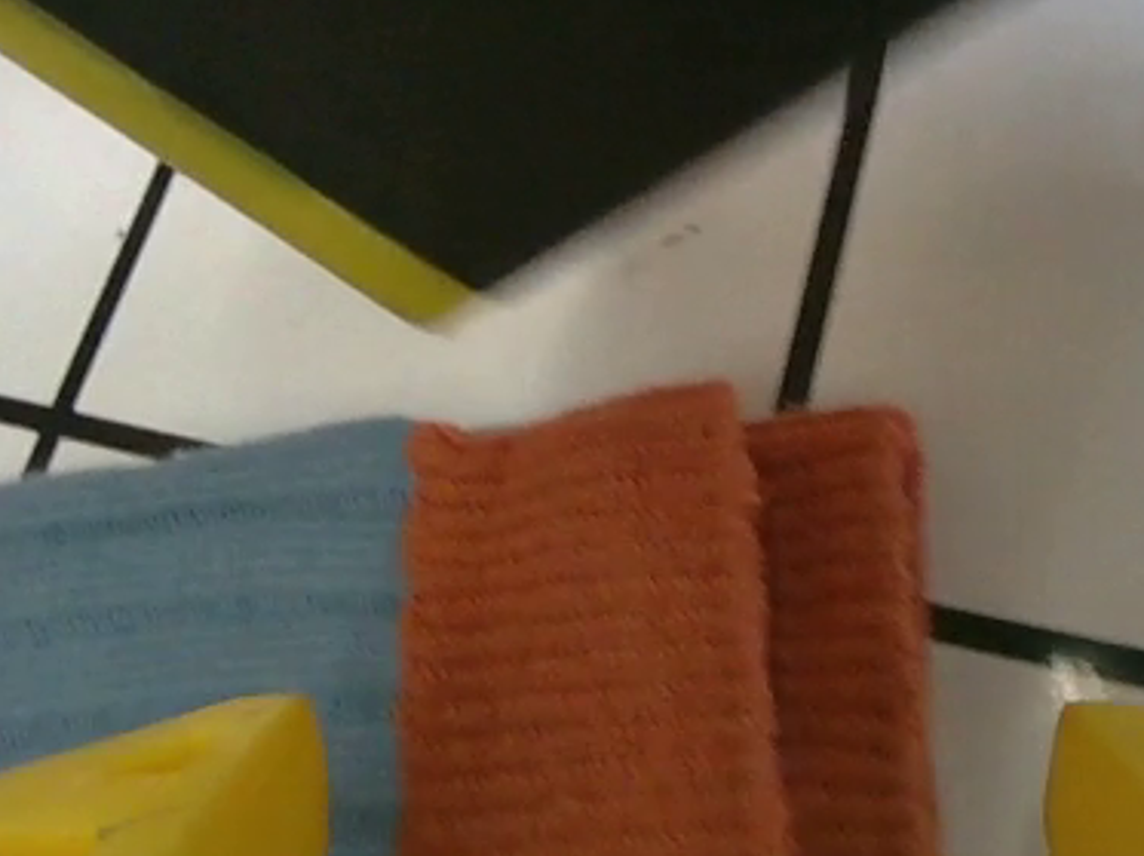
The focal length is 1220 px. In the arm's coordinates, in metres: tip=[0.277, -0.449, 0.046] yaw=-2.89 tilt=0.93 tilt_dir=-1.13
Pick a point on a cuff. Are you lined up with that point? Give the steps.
Cuff: pixel (642, 713)
Going straight down, the gripper lands at: (742, 785)
Offset right in the image ≈ -0.011 m
Offset up in the image ≈ 0.007 m
Image right, in the arm's axes = (cos(yaw), sin(yaw)) = (cos(-2.89), sin(-2.89)) = (-0.969, -0.249)
Image up, in the arm's axes = (-sin(yaw), cos(yaw)) = (0.249, -0.969)
Move = offset right × image right + offset up × image up = -0.011 × (-0.969, -0.249) + 0.007 × (0.249, -0.969) = (0.012, -0.004) m
Target = tip + move = (0.277, -0.449) + (0.012, -0.004) = (0.289, -0.453) m
Length of the move = √(0.012² + (-0.004)²) = 0.013 m
Lined up (within 0.02 m)? 0.013 < 0.02, so yes
